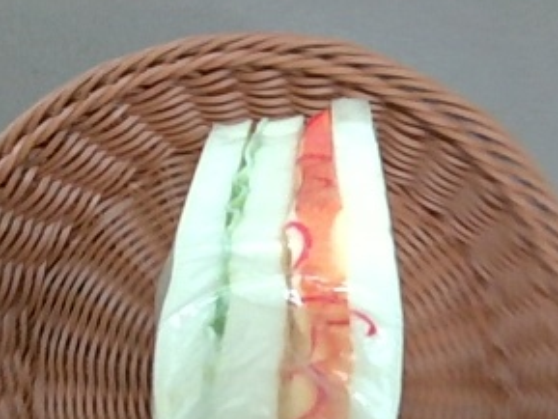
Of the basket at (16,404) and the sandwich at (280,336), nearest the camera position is the sandwich.
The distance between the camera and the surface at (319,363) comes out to 13.9 cm.
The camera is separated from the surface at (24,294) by 34.2 cm.
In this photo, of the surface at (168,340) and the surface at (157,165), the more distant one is the surface at (157,165).
